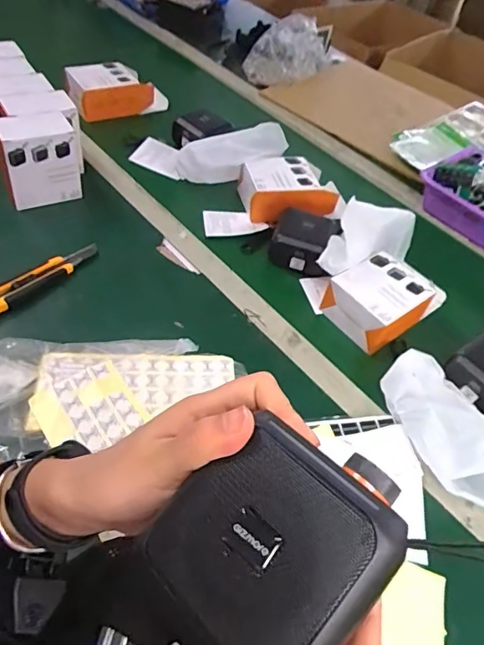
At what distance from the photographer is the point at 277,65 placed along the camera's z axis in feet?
3.830

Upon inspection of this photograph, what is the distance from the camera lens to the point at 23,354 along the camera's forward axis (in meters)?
0.538

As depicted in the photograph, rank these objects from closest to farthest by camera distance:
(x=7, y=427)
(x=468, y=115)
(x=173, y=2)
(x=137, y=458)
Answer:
(x=137, y=458) < (x=7, y=427) < (x=468, y=115) < (x=173, y=2)

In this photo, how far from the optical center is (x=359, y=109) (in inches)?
44.79

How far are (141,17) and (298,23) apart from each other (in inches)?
18.25

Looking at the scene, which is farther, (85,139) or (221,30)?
(221,30)

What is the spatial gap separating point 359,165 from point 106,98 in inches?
20.72

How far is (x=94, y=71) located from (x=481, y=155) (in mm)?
775

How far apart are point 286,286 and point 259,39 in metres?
0.815

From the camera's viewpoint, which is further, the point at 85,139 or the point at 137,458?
the point at 85,139

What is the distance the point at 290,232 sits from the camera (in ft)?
2.306

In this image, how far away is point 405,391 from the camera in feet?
1.838

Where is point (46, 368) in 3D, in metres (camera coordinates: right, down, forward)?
(-0.218, 0.050, 0.537)

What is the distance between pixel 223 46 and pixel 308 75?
27.1cm

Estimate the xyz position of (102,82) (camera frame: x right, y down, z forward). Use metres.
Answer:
(-0.281, -0.483, 0.950)

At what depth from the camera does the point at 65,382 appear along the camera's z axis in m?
0.523

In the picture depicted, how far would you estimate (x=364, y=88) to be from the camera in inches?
45.23

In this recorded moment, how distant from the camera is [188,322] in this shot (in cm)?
61.5

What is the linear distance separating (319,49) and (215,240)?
0.771 meters

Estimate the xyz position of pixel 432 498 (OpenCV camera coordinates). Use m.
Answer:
(0.199, 0.183, 0.506)

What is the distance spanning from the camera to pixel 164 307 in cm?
63.2

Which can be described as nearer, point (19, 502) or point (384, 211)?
point (19, 502)

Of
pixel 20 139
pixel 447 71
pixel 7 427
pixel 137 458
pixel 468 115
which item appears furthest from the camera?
pixel 447 71
